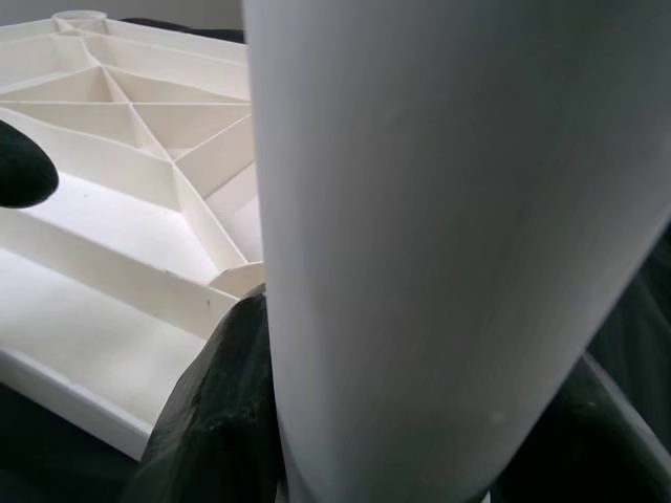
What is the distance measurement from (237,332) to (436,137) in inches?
1.70

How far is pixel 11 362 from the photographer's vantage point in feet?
0.48

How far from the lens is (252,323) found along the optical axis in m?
0.07

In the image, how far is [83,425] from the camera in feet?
0.48

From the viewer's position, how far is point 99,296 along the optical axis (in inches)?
7.57

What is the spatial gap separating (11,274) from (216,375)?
0.631ft

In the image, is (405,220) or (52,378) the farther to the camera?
(52,378)

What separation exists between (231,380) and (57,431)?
13.0 centimetres

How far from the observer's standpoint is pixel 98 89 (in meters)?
0.33

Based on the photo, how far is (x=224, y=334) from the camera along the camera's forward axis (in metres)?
0.07

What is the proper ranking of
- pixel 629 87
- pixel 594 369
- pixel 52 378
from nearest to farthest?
pixel 629 87 → pixel 594 369 → pixel 52 378

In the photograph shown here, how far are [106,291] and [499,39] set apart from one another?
0.653ft

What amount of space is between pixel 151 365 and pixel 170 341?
0.01m

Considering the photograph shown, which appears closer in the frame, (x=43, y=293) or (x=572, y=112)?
(x=572, y=112)

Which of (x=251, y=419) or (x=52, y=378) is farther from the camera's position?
(x=52, y=378)

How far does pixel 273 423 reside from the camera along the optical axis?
0.200ft

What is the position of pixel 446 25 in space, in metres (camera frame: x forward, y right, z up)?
(0.039, 0.010, 0.021)

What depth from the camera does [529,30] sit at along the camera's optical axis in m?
0.04

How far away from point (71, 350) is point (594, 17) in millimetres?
192

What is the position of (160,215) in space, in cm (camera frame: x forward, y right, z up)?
(24.4, -10.2, 1.7)

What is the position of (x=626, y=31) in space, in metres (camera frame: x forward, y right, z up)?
(0.039, 0.027, 0.020)

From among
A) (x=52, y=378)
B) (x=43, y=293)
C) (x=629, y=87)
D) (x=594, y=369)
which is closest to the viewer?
(x=629, y=87)

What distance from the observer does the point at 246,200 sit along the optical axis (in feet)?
0.87
